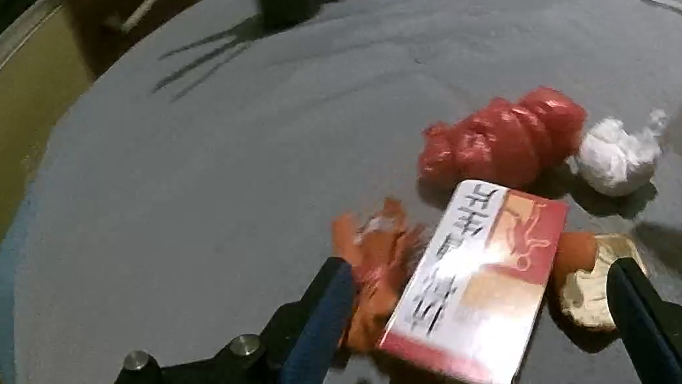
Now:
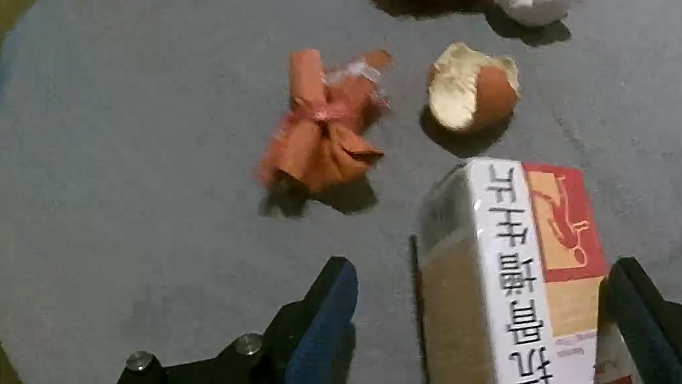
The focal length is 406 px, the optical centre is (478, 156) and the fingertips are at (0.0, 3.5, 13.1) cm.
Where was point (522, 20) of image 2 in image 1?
[615, 194]
